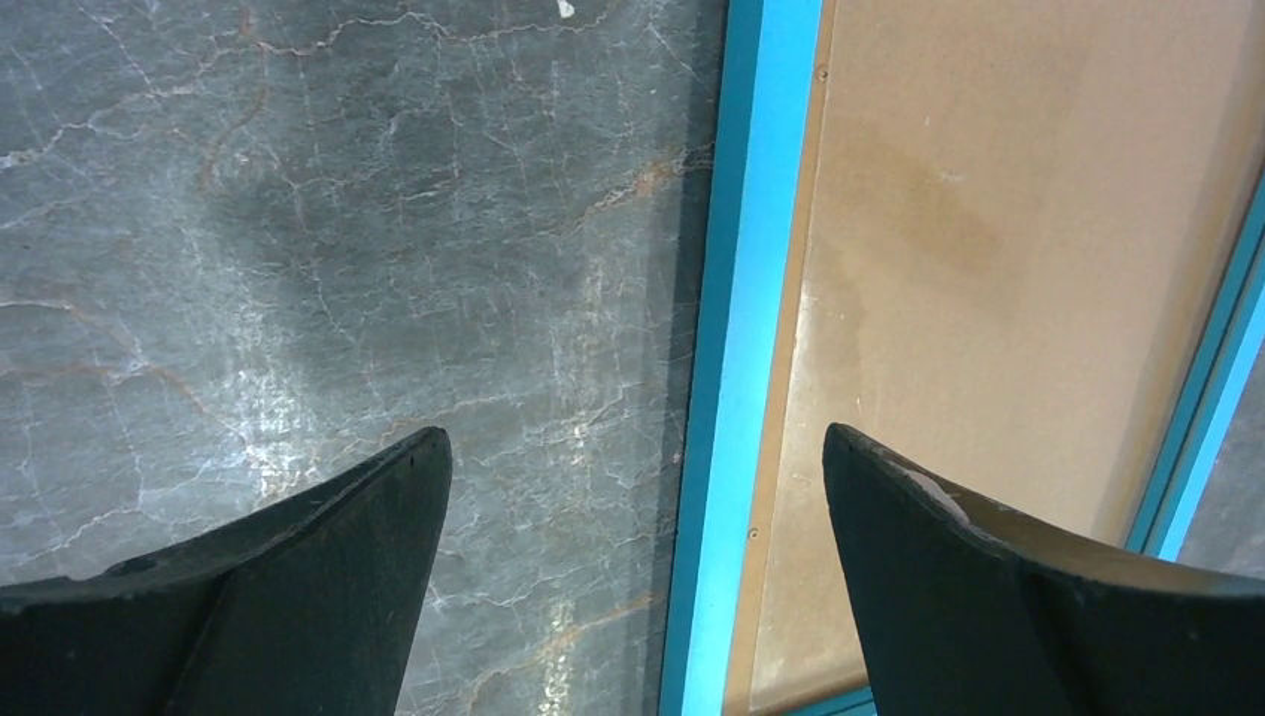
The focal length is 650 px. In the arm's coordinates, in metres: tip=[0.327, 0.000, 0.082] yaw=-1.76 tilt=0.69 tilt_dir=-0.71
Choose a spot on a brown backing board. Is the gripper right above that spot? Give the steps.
Brown backing board: at (1034, 148)
Spot straight below the gripper: (551, 355)
Gap right in the image ~ 0.208 m
Gap up in the image ~ 0.067 m
Image right, in the arm's axes = (cos(yaw), sin(yaw)) = (cos(-1.76), sin(-1.76)) = (-0.188, -0.982)
Image up, in the arm's axes = (-sin(yaw), cos(yaw)) = (0.982, -0.188)
Move = gap right * image right + gap up * image up = 0.208 * (-0.188, -0.982) + 0.067 * (0.982, -0.188) = (0.027, -0.217) m
New position = tip + move = (0.327, 0.000) + (0.027, -0.217) = (0.354, -0.217) m
Distance to move = sqrt(0.027**2 + (-0.217)**2) = 0.219 m
Lined up (within 0.02 m)? 0.219 >= 0.02, so no
